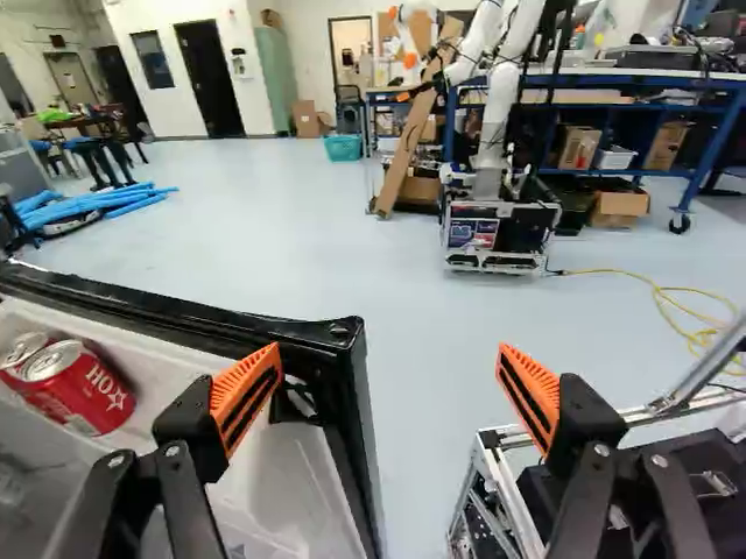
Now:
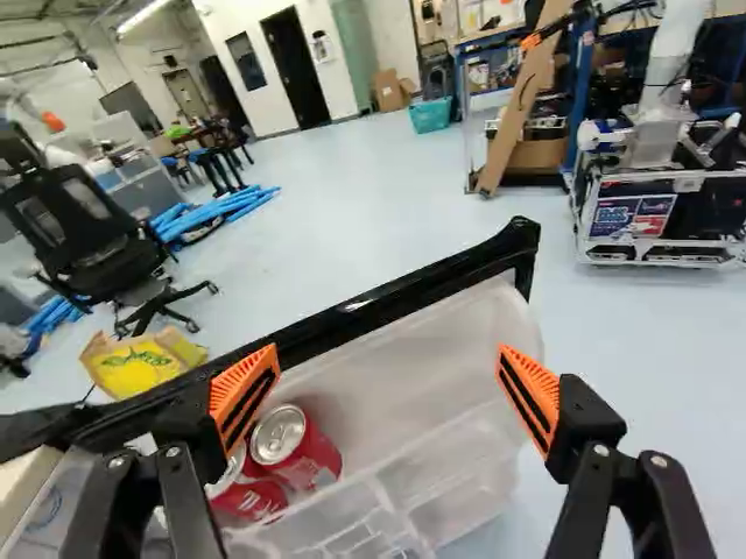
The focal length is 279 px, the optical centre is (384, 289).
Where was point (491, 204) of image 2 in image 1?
[386, 224]
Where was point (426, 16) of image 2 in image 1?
[345, 63]
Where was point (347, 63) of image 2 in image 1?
[267, 85]
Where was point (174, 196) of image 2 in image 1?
[40, 183]
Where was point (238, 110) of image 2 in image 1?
[136, 105]
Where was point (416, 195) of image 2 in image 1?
[323, 210]
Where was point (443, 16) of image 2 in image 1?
[360, 67]
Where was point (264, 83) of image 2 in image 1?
[170, 84]
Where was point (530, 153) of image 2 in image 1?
[416, 186]
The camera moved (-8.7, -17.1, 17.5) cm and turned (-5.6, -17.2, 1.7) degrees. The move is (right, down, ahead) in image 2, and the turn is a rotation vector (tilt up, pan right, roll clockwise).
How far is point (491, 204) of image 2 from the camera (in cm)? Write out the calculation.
In image 1: (386, 224)
Lens distortion: small
Without the rotation = (386, 224) rotated by (5.6, 17.2, -1.7) degrees = (471, 189)
Parallax in x = 471 − 491 = -20 px
Pixels from centre = 471 − 384 = 87 px
Depth = (focal length × move right − pixels from centre × move ahead) / parallax = (279 × (-8.7) − 87 × 17.5) / (-20) = (-2427.3 − 1522.5) / (-20) = -3949.8 / (-20) = 197.5 cm
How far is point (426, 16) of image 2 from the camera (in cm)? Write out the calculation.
In image 1: (345, 63)
Lens distortion: small
Without the rotation = (345, 63) rotated by (5.6, 17.2, -1.7) degrees = (422, 14)
Parallax in x = 422 − 426 = -4 px, too small to triangulate
Depth by eye ≈ 519.1 cm
